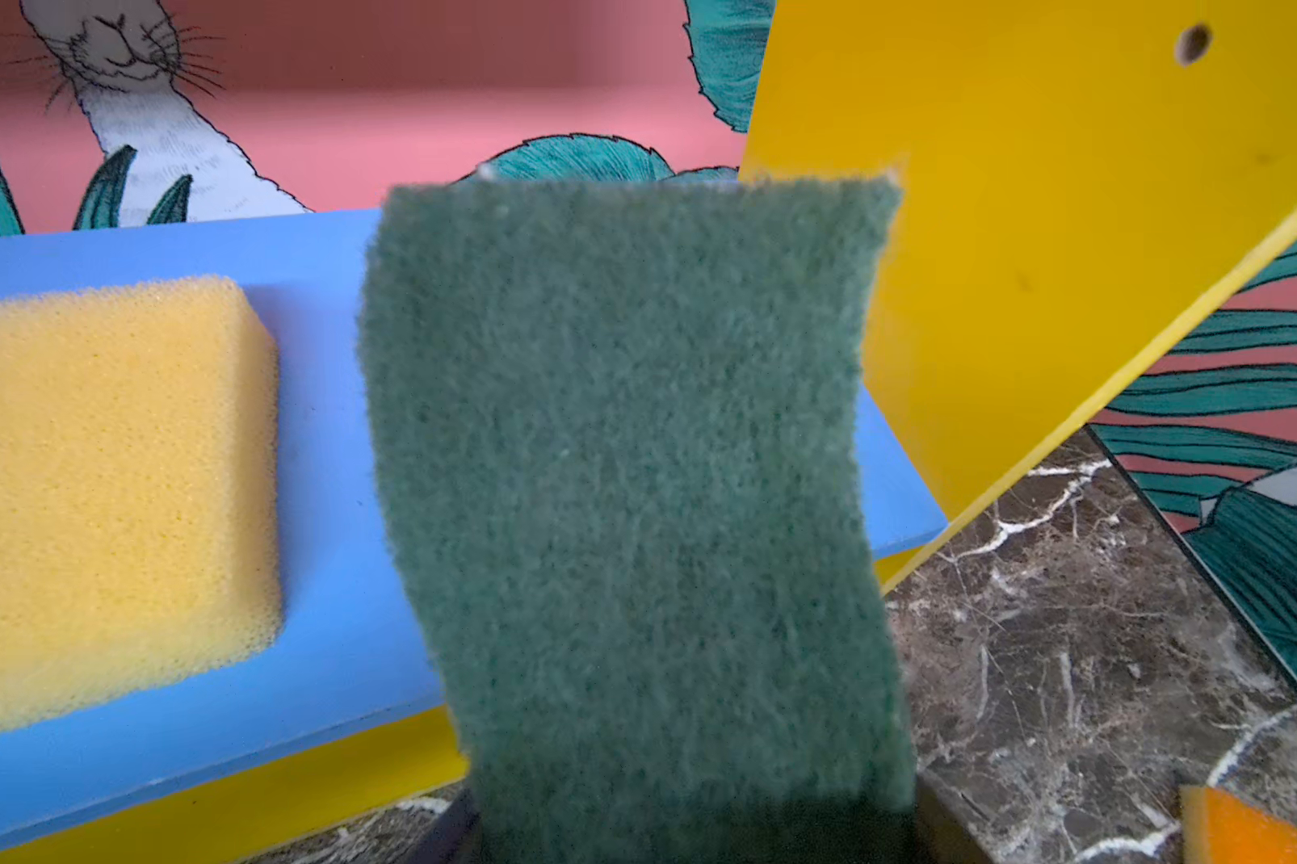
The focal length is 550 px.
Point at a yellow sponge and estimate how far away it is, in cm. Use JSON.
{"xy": [103, 536], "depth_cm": 12.9}
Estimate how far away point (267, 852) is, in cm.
23.5
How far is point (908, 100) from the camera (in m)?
0.174
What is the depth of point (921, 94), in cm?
16.9
